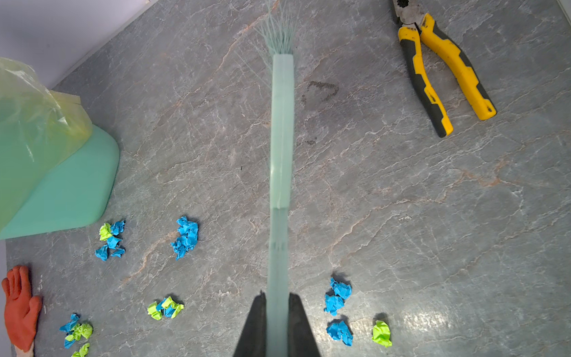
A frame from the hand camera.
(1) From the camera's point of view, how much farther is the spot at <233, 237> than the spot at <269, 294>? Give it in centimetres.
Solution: about 25.0 cm
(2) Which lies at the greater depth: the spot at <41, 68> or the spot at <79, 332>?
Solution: the spot at <41, 68>
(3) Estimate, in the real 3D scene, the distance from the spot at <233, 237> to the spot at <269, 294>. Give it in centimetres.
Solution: about 26.3 cm
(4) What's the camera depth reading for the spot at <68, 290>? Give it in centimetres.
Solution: about 46.1 cm
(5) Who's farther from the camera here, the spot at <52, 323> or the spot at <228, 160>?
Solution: the spot at <52, 323>
